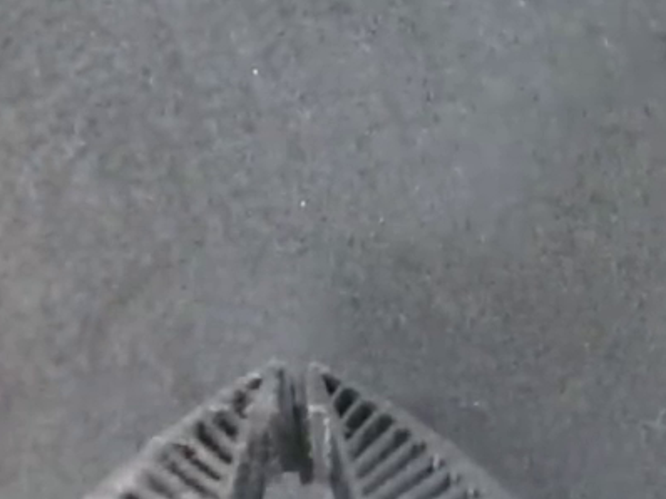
**Please identify which of the spot at x=163, y=478 and the spot at x=66, y=0 is nearest the camera.
[A] the spot at x=163, y=478
[B] the spot at x=66, y=0**
[A]

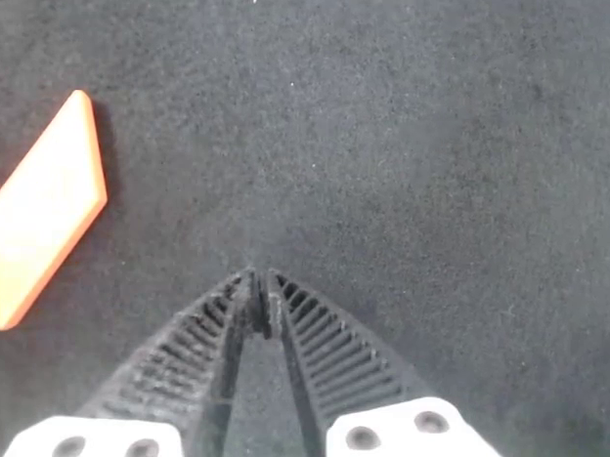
**Please identify which of the spot at x=37, y=124 and the spot at x=313, y=311 is nearest the camera.
[A] the spot at x=313, y=311
[B] the spot at x=37, y=124**
[A]

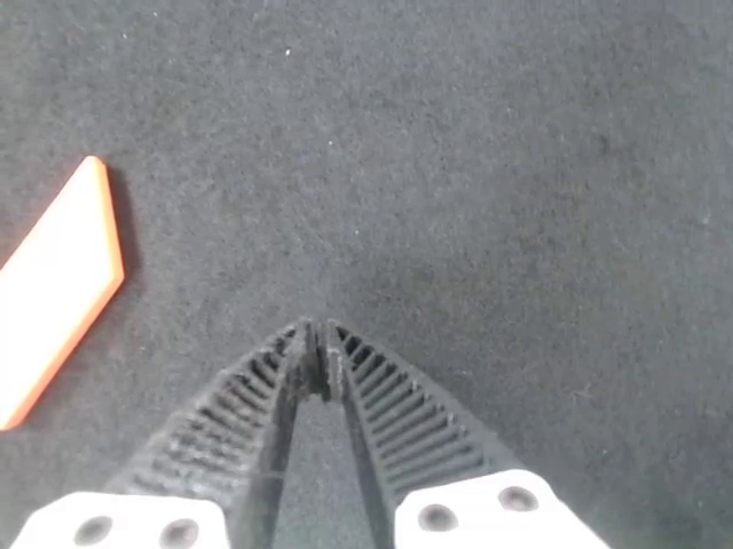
**Please identify which of the spot at x=427, y=392 and the spot at x=664, y=30 is nearest the camera.
[A] the spot at x=427, y=392
[B] the spot at x=664, y=30**
[A]

